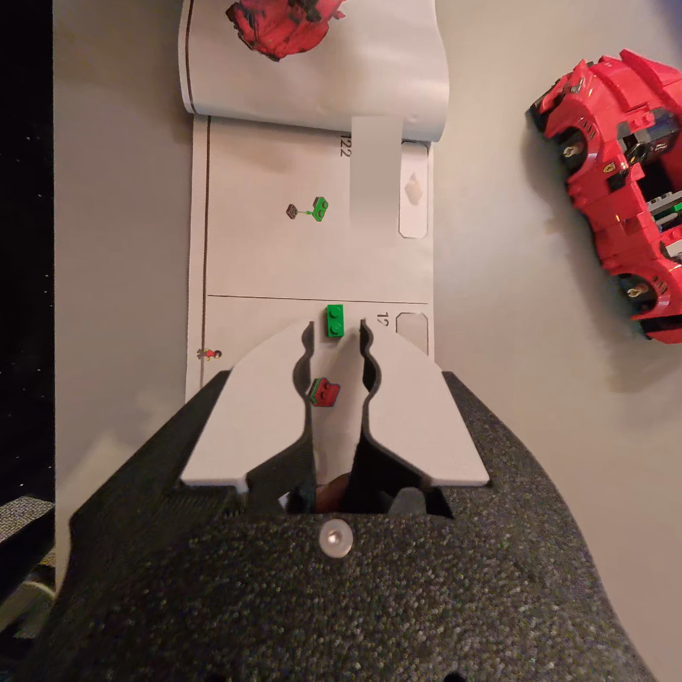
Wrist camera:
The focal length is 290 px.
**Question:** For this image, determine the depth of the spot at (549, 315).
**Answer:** 16.7 centimetres.

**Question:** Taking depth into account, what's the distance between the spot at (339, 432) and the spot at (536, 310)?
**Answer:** 13.2 centimetres.

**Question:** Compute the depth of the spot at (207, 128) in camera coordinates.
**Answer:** 14.5 centimetres.

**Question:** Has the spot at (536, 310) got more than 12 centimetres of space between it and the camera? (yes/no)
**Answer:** Yes.

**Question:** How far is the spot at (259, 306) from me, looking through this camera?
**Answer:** 14.4 centimetres.

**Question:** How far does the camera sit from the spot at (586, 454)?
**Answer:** 16.4 centimetres.

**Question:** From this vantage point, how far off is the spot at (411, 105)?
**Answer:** 14.2 centimetres.

